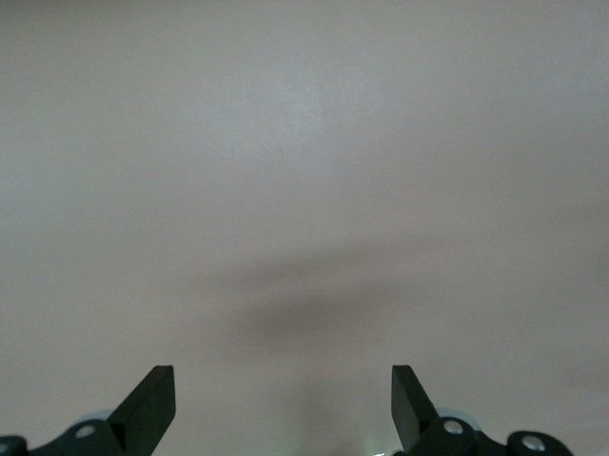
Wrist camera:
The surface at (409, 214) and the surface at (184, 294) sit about 393 mm from each other.
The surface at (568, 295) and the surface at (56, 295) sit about 861 mm from each other.
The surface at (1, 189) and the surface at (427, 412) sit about 714 mm from each other.
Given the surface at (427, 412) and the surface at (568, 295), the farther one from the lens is the surface at (568, 295).
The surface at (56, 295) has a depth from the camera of 613 mm.
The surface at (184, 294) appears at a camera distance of 614 mm.
